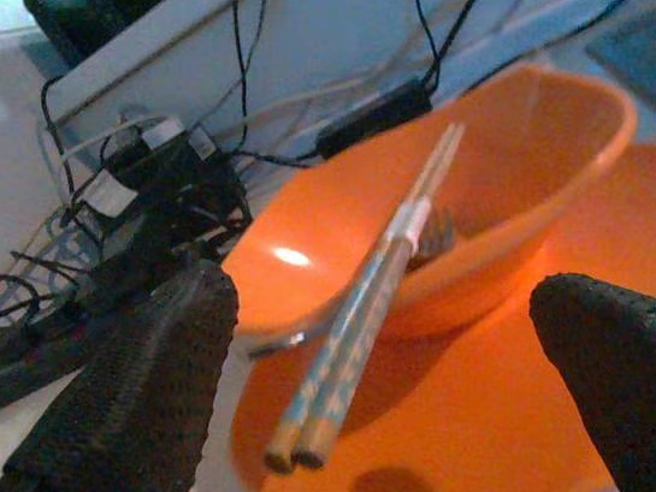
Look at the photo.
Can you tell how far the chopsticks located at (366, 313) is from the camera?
It's about 0.124 m away.
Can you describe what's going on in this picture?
A pair of patterned wooden chopsticks rests across an orange bowl, with a metal utensil partly visible inside it. The bowl sits over another orange surface, and two dark gripper fingers reach in from the left and right. Behind them is a tangle of black and pale cables with dark adapters against a light background.
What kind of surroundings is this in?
A cluttered spot with many cables
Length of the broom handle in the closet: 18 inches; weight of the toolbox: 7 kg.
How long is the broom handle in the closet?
18 inches
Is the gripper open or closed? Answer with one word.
Open
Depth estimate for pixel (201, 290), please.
Somewhere near 0.090 m.
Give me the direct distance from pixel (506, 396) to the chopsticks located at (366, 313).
About 0.067 m, straight-line.
